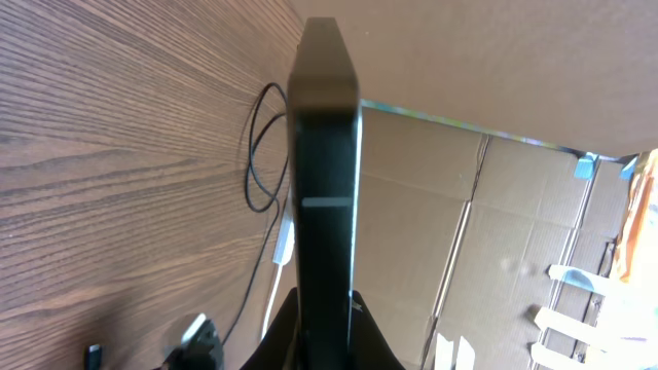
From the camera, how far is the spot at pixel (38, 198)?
around 0.224 m

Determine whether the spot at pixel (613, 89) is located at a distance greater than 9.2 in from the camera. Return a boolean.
true

